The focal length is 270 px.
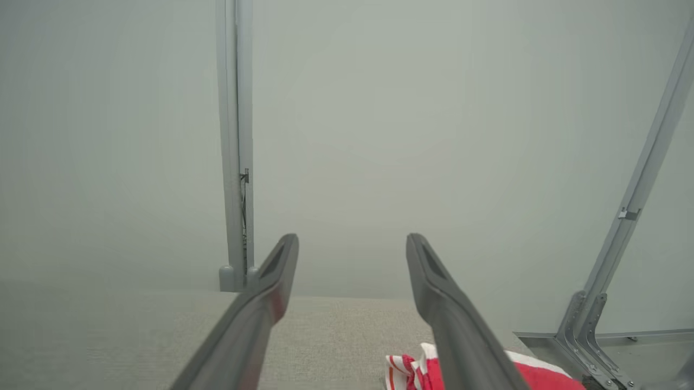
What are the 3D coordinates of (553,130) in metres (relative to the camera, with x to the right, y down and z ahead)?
(0.497, -0.206, 0.631)

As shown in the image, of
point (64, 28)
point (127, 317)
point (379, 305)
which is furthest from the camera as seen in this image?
point (64, 28)

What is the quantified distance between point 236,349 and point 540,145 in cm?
79.2

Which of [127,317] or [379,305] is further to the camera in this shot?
[379,305]

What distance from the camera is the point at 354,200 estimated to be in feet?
2.20

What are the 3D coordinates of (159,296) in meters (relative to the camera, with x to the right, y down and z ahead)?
(-0.268, 0.115, 0.378)

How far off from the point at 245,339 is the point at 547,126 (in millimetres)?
795

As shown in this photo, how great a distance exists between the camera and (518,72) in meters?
0.59

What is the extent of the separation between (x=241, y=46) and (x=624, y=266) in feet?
3.76

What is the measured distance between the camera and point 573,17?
0.55 metres

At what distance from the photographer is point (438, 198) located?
2.227ft

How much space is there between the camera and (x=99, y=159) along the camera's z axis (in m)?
0.61

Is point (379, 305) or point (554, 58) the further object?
point (554, 58)

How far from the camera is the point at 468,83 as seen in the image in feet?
1.94

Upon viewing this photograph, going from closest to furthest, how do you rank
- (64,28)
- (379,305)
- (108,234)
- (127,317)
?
(127,317) < (379,305) < (64,28) < (108,234)

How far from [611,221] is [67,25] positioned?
1.39m

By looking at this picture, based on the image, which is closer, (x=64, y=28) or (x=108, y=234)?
(x=64, y=28)

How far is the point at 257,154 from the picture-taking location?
625 millimetres

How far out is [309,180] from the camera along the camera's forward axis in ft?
2.13

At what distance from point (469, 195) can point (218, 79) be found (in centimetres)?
64.1

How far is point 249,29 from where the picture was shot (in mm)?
541

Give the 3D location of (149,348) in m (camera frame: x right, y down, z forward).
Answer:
(-0.212, 0.143, 0.282)

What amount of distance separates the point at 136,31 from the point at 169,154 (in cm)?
25.2
